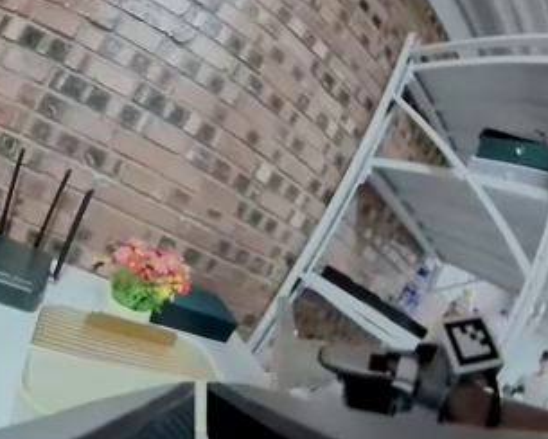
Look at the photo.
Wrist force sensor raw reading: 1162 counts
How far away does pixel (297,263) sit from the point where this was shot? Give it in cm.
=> 86.7 cm.
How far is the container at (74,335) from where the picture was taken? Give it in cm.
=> 18.4 cm.
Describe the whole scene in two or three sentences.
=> The tilted view shows a white surface against a brick-patterned wall, holding a black router, a small bunch of colourful flowers, a dark box and a cream-coloured ridged item. To the right is a white metal shelving unit with a few things on it. A dark mechanical device carrying a black-and-white square marker is in the lower right.
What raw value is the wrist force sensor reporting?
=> 1162 counts
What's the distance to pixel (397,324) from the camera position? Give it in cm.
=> 65.2 cm.
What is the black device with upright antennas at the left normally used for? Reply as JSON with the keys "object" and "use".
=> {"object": "wireless router", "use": "providing a Wi-Fi network connection"}
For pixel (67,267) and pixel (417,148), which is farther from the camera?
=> Pixel (417,148).
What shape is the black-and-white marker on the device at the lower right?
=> Square
